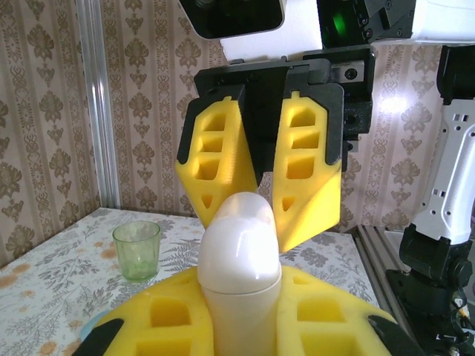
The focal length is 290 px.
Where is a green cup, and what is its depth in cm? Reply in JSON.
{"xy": [144, 248], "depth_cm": 50.4}
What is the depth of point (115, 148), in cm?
84.6
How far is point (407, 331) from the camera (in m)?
0.43
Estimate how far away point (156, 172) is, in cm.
84.5
